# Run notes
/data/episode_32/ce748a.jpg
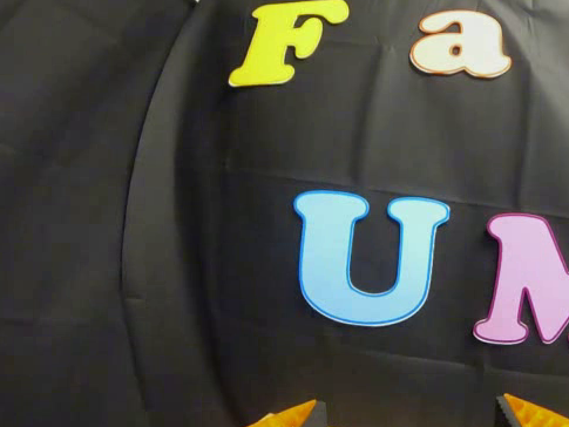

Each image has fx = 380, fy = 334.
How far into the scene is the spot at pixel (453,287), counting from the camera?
About 0.690 meters
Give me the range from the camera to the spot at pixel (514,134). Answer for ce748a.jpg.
About 0.671 meters
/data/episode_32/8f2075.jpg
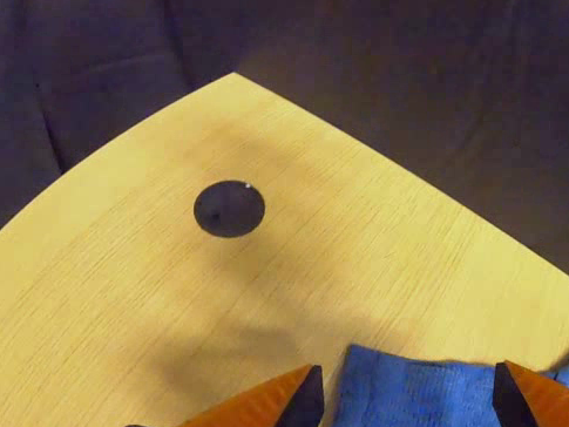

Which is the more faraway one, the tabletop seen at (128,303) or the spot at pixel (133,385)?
The tabletop seen at (128,303)
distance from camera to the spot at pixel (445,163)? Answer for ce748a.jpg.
About 0.733 meters
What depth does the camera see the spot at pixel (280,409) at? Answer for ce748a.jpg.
About 0.866 meters
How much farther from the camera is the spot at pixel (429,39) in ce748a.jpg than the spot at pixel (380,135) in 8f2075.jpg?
0.443 meters
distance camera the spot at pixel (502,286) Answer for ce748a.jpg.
About 0.638 meters
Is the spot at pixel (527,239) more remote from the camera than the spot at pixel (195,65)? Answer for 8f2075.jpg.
No
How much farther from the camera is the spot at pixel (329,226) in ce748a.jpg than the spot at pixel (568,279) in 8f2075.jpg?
0.516 meters
